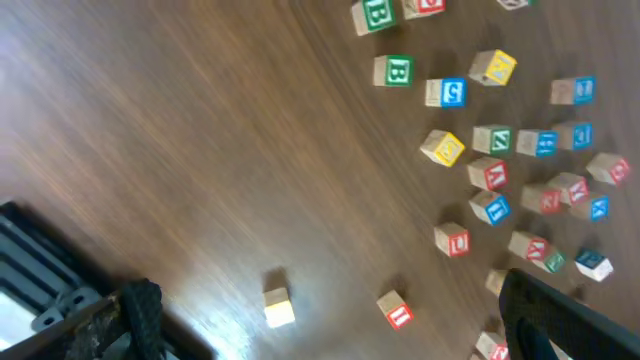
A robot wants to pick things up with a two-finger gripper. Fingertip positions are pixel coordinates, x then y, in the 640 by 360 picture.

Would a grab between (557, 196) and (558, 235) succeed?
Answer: No

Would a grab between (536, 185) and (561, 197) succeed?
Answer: No

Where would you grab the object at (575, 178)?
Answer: [[528, 215], [570, 168]]

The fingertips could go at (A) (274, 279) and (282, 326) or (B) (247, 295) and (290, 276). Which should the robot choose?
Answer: A

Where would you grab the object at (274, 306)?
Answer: [[257, 310], [297, 296]]

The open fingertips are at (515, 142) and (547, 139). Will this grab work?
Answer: Yes

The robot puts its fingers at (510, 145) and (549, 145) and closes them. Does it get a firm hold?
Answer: Yes

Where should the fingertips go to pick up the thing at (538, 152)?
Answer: [[511, 162], [545, 115]]

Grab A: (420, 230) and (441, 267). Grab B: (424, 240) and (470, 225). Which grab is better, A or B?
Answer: B

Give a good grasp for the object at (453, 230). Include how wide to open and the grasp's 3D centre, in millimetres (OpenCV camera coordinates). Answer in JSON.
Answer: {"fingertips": [[444, 215], [449, 258]], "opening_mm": 66, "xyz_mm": [169, 75, 434]}

